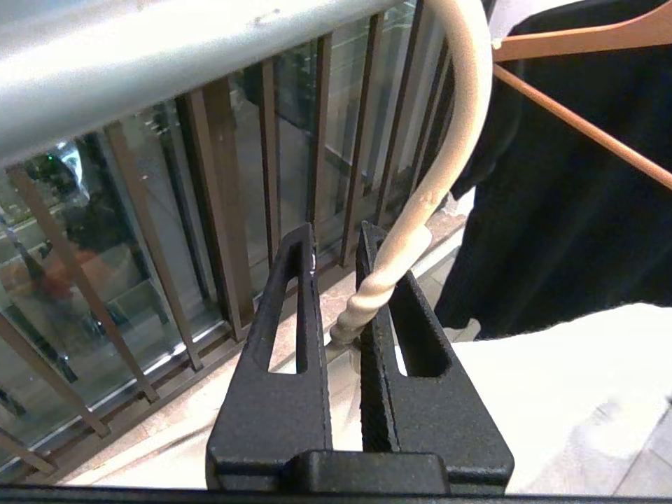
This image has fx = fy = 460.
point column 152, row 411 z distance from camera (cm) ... 106
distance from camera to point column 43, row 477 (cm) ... 93
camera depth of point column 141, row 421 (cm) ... 105
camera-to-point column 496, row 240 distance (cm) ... 81
